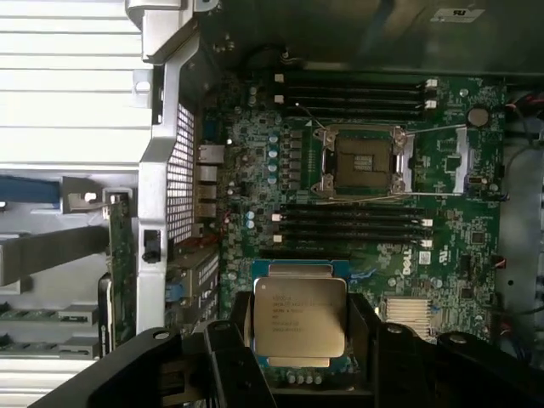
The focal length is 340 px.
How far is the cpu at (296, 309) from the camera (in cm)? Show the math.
Real size ≈ 4.5 cm
Opposite edges: (295, 366), (297, 260)
Size in the image = √((297 - 295)² + (366 - 260)²) = 106 px
Depth = focal length × real size / size in the image = 340 × 4.5 / 106 = 14.4 cm
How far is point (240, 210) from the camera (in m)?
0.348
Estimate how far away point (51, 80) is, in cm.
36.4
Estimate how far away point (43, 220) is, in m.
0.364
